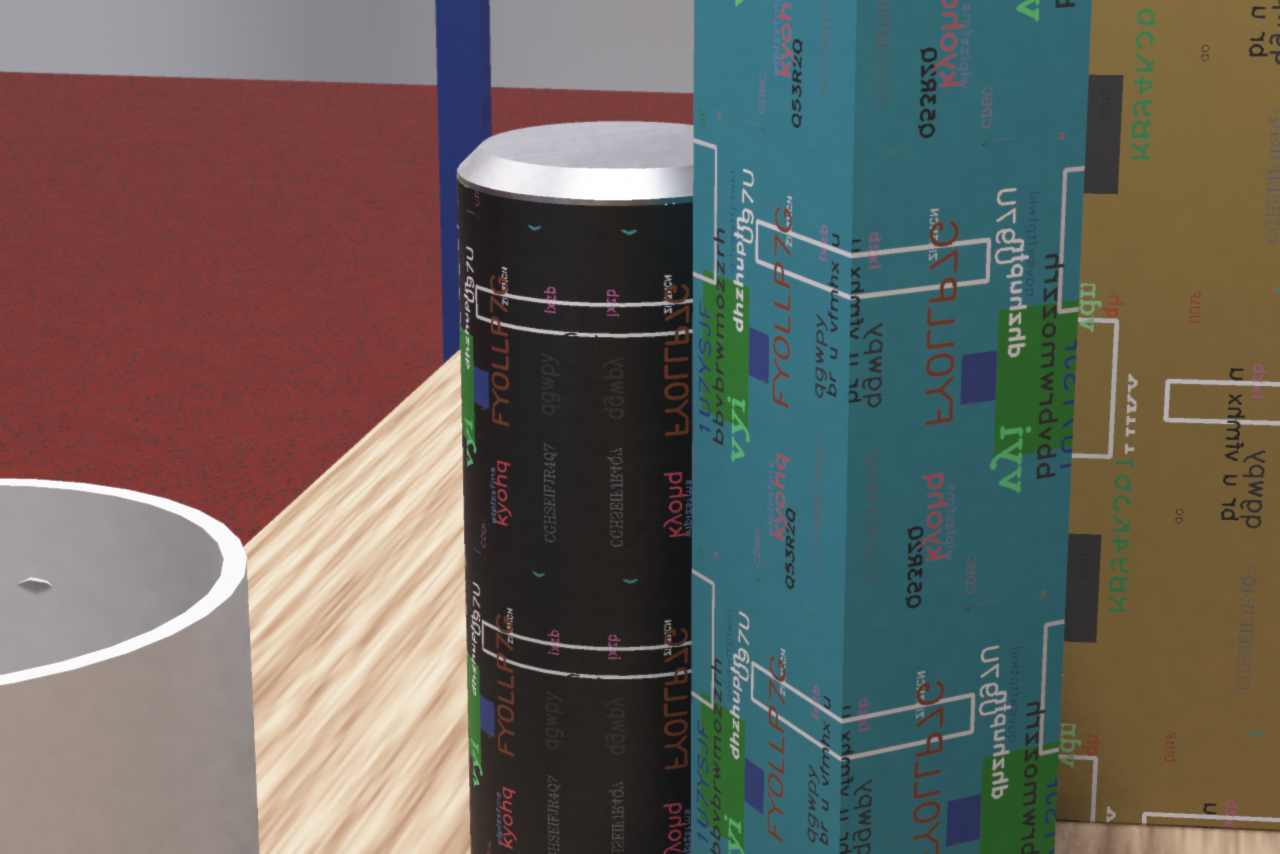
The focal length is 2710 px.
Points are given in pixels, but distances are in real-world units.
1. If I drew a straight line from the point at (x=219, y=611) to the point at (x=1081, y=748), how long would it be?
21.2 cm
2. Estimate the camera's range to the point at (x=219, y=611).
34.5 cm
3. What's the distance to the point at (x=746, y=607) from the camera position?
40.9 cm
